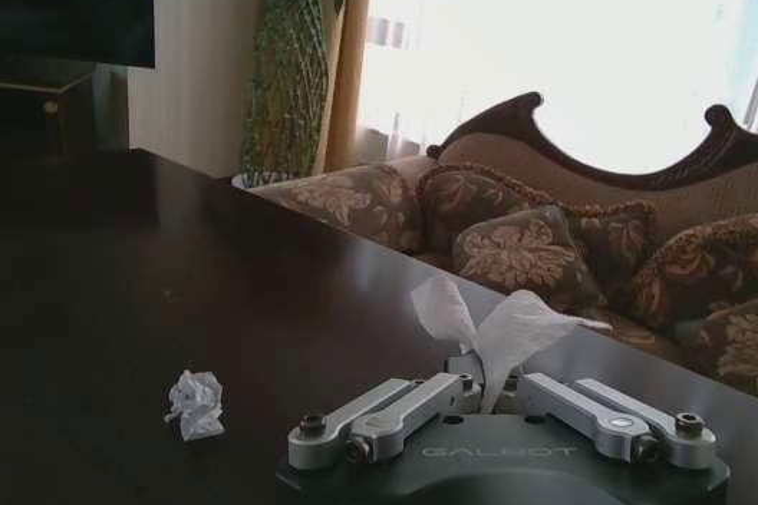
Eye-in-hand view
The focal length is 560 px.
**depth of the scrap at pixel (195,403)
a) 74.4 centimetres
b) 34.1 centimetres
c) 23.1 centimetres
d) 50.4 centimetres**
b

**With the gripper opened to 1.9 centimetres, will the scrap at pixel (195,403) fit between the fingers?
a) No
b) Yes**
a

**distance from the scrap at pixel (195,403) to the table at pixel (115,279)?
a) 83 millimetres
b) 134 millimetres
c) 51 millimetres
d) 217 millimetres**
d

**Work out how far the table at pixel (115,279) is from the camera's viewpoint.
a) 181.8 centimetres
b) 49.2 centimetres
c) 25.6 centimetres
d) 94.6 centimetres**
b

